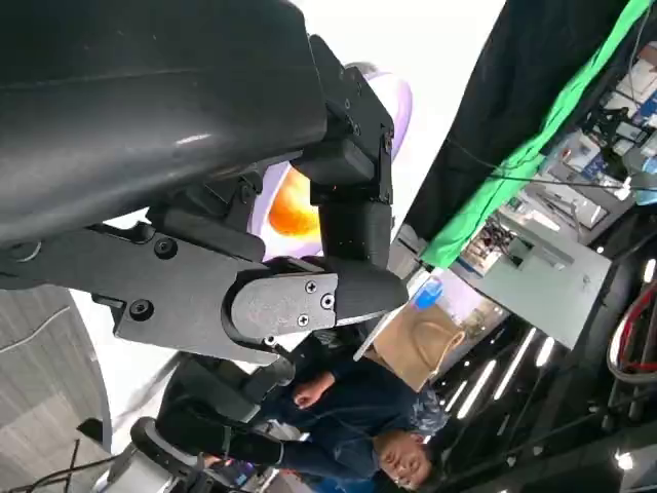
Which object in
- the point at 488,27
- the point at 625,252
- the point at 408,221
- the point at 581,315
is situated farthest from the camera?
the point at 625,252

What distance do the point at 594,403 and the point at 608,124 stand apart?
357.3 cm

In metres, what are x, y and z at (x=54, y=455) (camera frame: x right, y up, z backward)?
(-1.164, -0.869, -1.667)

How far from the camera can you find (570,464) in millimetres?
3292

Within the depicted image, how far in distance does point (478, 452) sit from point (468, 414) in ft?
1.816

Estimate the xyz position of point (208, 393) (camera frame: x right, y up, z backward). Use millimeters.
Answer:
(-114, -134, -369)

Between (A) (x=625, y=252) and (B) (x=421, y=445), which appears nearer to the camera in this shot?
(B) (x=421, y=445)

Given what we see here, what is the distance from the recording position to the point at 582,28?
0.675m

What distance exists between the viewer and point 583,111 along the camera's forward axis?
3.567 ft

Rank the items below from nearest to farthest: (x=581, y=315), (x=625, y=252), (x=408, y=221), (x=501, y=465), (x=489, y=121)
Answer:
(x=489, y=121) → (x=408, y=221) → (x=581, y=315) → (x=501, y=465) → (x=625, y=252)

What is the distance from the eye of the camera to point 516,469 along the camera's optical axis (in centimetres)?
374.3

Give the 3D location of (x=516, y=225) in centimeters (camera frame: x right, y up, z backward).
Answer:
(69.6, 8.7, -153.5)

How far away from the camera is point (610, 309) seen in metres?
4.512

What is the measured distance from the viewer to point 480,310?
6.141 meters

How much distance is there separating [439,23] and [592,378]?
4.605 m

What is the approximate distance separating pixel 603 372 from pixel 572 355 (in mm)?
368

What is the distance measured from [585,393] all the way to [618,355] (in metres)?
0.477

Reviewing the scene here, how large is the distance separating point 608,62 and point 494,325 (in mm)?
5711

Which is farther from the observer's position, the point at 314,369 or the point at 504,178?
the point at 314,369

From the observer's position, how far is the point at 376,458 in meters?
1.490

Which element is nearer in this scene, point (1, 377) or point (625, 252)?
point (1, 377)

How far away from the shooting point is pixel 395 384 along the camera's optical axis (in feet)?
4.955

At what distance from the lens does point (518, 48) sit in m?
0.743
